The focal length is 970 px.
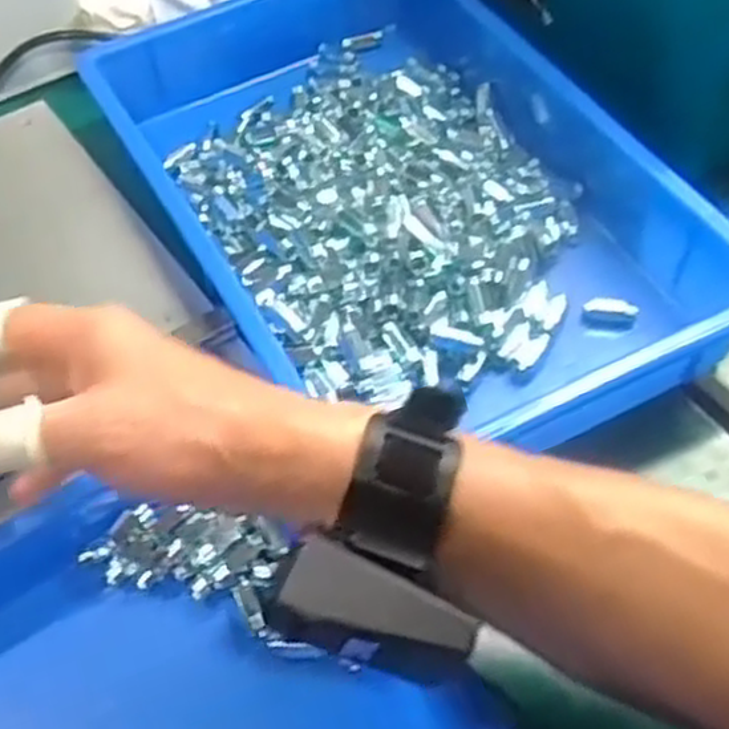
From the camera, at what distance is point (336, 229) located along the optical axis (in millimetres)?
526

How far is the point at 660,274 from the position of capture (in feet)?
1.80

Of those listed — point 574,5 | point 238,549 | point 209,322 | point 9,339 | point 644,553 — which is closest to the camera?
point 644,553

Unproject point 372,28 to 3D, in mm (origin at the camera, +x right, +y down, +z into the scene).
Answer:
(4, -237, 687)

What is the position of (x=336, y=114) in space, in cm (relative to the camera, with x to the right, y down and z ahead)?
(-1.9, -15.7, 61.2)

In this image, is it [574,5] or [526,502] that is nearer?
[526,502]

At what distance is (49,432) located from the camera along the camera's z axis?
0.33 metres

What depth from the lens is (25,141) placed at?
1.962 ft

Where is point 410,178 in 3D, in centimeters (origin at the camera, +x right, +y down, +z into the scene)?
(2.5, -10.4, 54.9)

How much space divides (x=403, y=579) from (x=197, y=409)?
0.09m

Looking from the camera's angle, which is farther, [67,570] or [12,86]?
[12,86]

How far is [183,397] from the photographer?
33.9 centimetres

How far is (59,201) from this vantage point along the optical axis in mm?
573

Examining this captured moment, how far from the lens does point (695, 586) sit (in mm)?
329

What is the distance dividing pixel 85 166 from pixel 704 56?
358mm

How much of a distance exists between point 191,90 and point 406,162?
0.18 m

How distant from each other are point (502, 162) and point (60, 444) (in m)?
0.37

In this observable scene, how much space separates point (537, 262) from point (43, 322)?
0.29 metres

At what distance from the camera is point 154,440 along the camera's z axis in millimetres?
333

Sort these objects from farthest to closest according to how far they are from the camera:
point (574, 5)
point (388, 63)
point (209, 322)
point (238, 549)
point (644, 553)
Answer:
point (388, 63) → point (574, 5) → point (209, 322) → point (238, 549) → point (644, 553)

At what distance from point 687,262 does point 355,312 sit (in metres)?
0.18

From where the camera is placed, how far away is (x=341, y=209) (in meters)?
0.53

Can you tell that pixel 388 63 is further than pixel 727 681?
Yes
